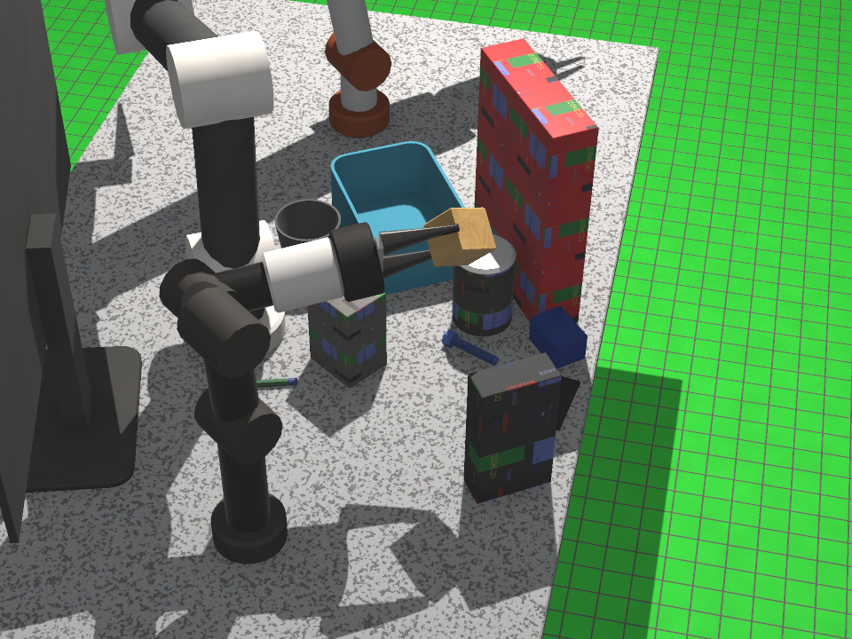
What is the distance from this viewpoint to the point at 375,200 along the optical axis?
2062 millimetres

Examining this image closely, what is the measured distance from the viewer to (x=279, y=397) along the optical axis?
1.793 meters

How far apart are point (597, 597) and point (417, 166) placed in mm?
797

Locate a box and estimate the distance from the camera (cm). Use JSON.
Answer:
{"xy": [510, 427], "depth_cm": 161.1}

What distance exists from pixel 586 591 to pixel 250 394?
3.632ft

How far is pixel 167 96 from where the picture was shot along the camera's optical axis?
2241mm

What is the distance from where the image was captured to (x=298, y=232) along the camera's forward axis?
1.951 metres

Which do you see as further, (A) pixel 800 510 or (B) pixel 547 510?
(A) pixel 800 510

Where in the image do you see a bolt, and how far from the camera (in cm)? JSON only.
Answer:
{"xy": [468, 347], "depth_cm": 184.0}

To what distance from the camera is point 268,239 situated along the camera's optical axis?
1773 mm

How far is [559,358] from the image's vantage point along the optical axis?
182.1cm

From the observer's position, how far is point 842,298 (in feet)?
9.669

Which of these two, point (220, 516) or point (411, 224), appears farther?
point (411, 224)

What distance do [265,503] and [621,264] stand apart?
1.559 metres

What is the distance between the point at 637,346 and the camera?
2.843 meters

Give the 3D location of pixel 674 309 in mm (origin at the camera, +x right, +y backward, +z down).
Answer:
(473, -2920, -19)

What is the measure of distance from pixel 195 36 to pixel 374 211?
0.486m

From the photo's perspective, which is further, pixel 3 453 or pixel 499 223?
pixel 499 223

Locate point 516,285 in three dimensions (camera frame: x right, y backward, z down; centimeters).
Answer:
(11.2, -190.2, -4.2)
